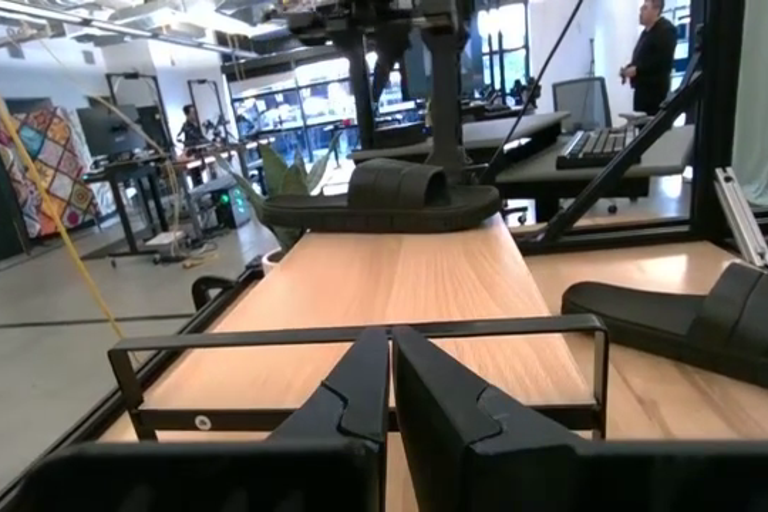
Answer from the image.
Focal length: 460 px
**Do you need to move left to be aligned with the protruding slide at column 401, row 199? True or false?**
False.

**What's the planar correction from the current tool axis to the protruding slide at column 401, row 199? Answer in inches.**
Right 1.6 in, down 1.3 in.

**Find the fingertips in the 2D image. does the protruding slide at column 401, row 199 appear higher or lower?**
Higher.

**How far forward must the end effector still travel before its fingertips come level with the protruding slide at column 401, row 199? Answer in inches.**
About 12.1 in.

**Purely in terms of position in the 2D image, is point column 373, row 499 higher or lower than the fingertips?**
Lower.

